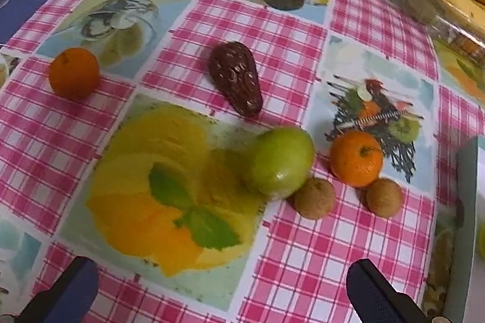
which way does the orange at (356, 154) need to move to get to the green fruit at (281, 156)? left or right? left
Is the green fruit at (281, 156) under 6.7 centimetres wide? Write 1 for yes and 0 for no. 1
